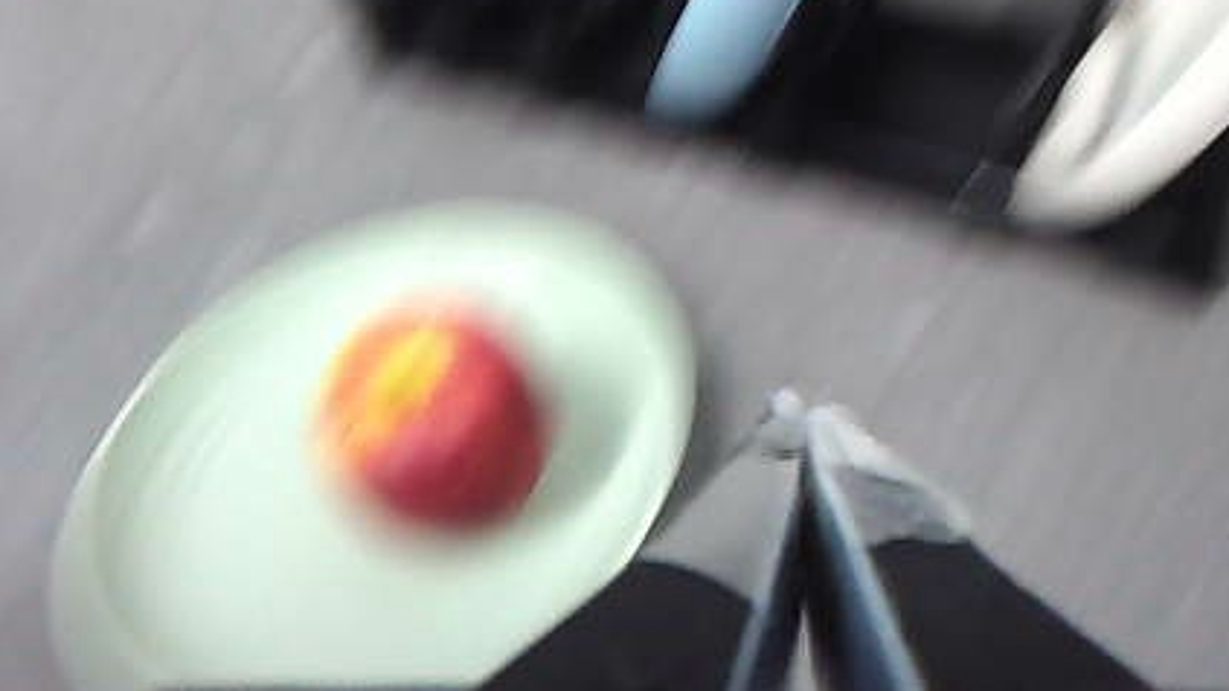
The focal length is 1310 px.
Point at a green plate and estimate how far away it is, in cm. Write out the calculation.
Location: (219, 567)
Endpoints: (89, 462), (687, 433)
Span in pixels = √((687 − 89)² + (462 − 433)²) = 599 px
Physical span ≈ 19.8 cm
Distance from the camera = focal length × physical span ÷ span in pixels = 1310 × 19.8 ÷ 599 = 43.3 cm
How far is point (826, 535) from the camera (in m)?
0.109
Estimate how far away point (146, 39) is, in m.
0.658
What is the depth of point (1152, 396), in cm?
45.5
